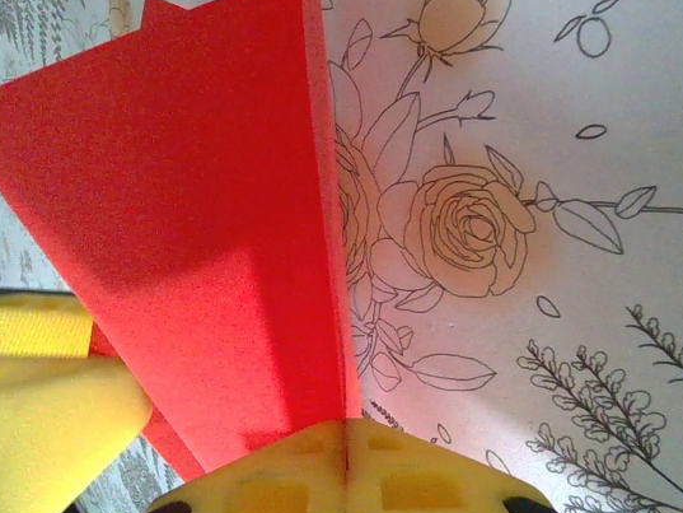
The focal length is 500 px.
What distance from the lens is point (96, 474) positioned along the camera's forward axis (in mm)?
103

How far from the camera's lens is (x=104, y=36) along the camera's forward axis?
187mm

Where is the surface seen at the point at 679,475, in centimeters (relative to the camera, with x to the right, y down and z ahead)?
(5.3, 3.4, 7.7)

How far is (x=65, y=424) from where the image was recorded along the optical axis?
9.5 centimetres

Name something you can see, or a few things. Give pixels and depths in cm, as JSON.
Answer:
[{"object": "folded red paper sheet", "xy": [185, 204], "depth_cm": 10.1}]

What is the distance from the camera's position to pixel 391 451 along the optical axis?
7.6 centimetres

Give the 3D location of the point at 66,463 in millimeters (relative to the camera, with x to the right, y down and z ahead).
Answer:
(-53, 40, 95)

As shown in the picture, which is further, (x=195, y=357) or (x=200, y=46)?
(x=195, y=357)

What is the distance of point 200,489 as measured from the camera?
66 millimetres

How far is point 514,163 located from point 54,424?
97 mm

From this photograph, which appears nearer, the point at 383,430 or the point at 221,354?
the point at 383,430

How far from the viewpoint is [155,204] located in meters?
0.101

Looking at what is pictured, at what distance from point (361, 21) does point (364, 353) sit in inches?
2.95

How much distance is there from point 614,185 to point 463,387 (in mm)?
50

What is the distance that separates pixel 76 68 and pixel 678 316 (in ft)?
0.361

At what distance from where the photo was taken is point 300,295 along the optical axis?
104 mm

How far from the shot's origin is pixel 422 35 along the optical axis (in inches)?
3.62
